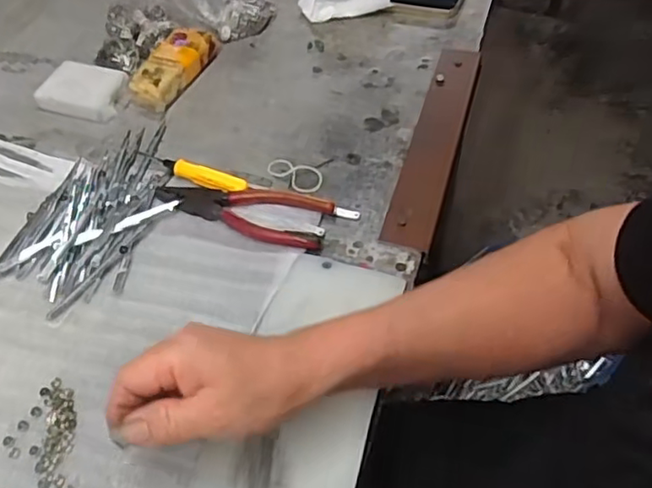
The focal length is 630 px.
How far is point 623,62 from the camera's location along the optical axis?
1.491 m

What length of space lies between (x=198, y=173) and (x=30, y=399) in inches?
8.73

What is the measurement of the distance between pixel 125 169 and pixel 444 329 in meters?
0.322

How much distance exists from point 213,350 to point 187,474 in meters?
0.102

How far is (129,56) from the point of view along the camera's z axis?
63.3 centimetres

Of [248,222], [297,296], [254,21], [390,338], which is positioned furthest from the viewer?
[254,21]

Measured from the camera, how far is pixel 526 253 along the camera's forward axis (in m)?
0.382

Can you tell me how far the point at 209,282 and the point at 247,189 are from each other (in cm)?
9.1

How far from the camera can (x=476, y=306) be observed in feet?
1.225

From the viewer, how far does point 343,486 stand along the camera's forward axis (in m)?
0.372

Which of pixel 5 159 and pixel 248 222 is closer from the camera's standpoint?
pixel 248 222

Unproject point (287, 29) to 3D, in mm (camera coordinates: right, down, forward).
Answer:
(-44, -234, 673)

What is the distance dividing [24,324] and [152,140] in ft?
0.681

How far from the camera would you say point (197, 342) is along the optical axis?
325 millimetres

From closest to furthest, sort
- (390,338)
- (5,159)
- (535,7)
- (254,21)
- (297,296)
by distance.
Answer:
1. (390,338)
2. (297,296)
3. (5,159)
4. (254,21)
5. (535,7)

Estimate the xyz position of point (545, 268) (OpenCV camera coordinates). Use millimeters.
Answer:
(122, 13, 375)

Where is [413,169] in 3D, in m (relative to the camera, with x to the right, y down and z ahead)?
(0.072, -0.064, 0.540)

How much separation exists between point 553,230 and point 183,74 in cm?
38.4

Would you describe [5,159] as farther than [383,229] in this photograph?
Yes

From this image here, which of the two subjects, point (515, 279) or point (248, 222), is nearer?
point (515, 279)

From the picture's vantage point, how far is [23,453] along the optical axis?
0.390 meters

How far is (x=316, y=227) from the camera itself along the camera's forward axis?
0.496 metres

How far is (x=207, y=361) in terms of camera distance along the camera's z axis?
0.322m
